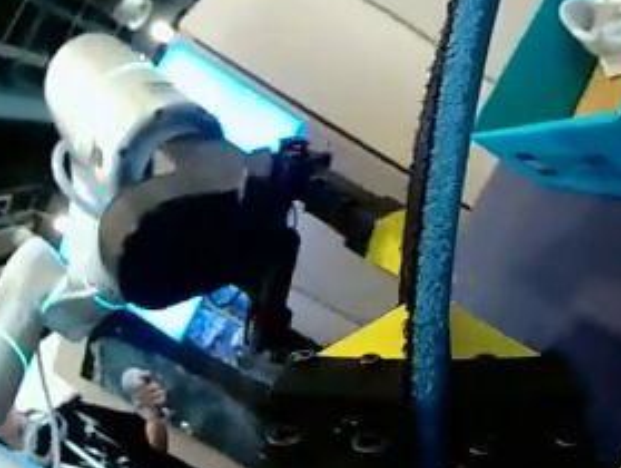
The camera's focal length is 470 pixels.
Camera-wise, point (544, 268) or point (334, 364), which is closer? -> Point (334, 364)
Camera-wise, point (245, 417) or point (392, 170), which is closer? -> Point (392, 170)
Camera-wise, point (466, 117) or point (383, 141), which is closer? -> Point (466, 117)
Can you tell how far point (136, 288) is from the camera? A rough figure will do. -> Approximately 225 mm
